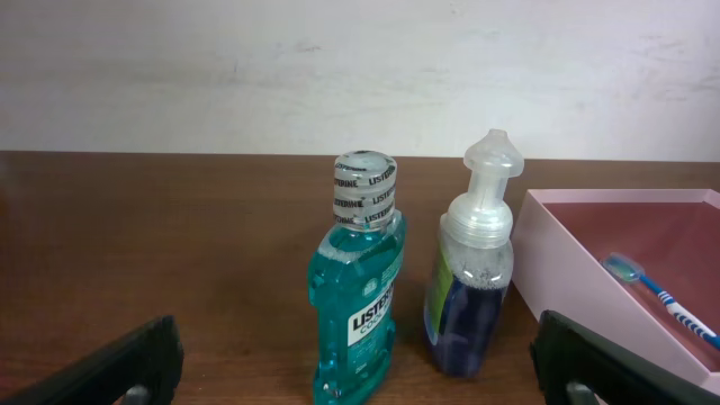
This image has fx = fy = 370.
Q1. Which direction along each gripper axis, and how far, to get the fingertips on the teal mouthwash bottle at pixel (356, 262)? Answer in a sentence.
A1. The hand-frame displacement from the fingertips to the teal mouthwash bottle at pixel (356, 262) is 0.002 metres to the left, 0.034 metres down and 0.079 metres forward.

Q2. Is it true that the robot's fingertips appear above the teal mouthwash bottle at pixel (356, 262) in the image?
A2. No.

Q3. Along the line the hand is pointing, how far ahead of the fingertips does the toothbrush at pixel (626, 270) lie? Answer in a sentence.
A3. Along the gripper's pointing direction, the toothbrush at pixel (626, 270) lies ahead of the fingertips by 0.241 metres.

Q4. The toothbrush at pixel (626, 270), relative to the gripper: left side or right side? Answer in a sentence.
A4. To bring the tool in line with the toothbrush at pixel (626, 270), nudge it right.

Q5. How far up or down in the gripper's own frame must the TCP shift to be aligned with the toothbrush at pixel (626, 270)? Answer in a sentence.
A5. For the arm to point straight at the toothbrush at pixel (626, 270), its up/down shift in the gripper frame is 0.159 metres down.

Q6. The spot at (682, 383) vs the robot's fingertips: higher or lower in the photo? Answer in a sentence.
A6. In the photo, the spot at (682, 383) appears lower than the robot's fingertips.

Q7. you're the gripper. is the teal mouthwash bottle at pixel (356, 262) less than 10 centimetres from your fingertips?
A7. yes

